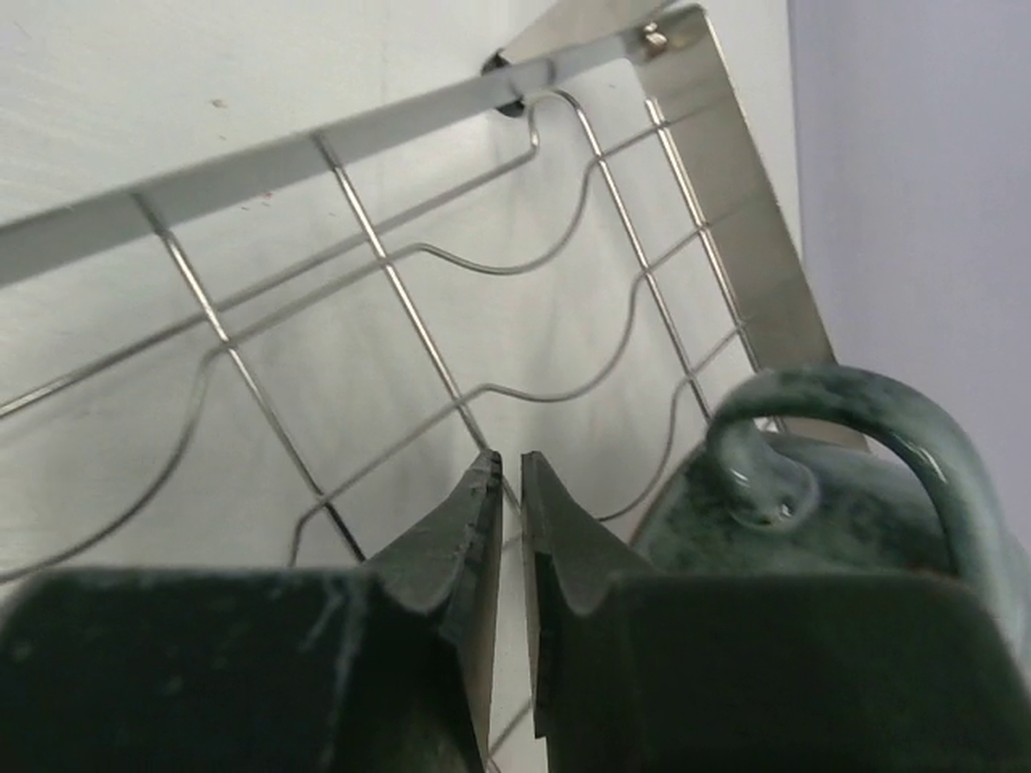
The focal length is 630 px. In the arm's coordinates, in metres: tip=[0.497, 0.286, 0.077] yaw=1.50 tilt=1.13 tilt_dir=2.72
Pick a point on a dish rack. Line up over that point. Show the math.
Dish rack: pixel (711, 194)
Where the gripper would land: (402, 467)
Error right in the image ≈ 0.082 m
Error up in the image ≈ 0.092 m
Image right, in the arm's axes = (cos(yaw), sin(yaw)) = (cos(1.50), sin(1.50)) = (0.071, 0.997)
Image up, in the arm's axes = (-sin(yaw), cos(yaw)) = (-0.997, 0.071)
Move = error right × image right + error up × image up = 0.082 × (0.071, 0.997) + 0.092 × (-0.997, 0.071) = (-0.086, 0.088) m
Goal = tip + move = (0.497, 0.286) + (-0.086, 0.088) = (0.411, 0.374) m
Distance to move = √((-0.086)² + 0.088²) = 0.123 m
Lined up to begin with (within 0.02 m)? 0.123 ≥ 0.02, so no
